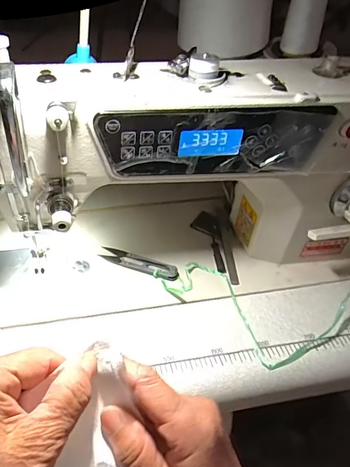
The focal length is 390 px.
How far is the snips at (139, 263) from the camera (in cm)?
46.8
